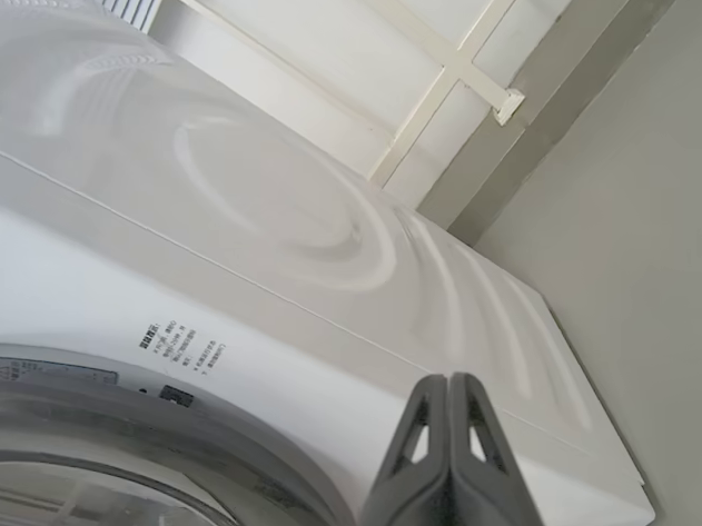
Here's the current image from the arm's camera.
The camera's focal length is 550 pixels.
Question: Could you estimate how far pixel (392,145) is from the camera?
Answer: 45.9 in.

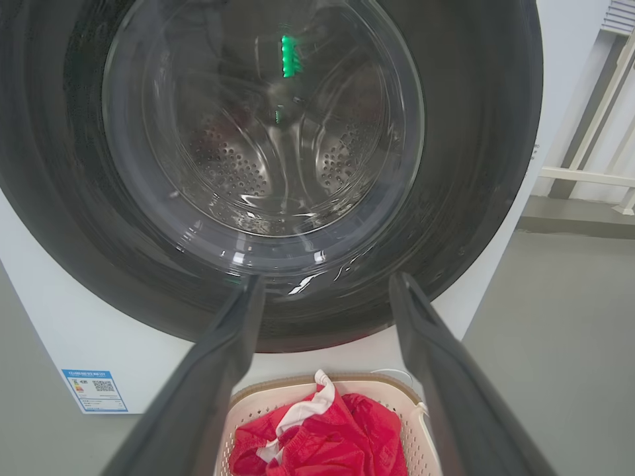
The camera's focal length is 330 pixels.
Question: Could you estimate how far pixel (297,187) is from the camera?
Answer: 15.5 in.

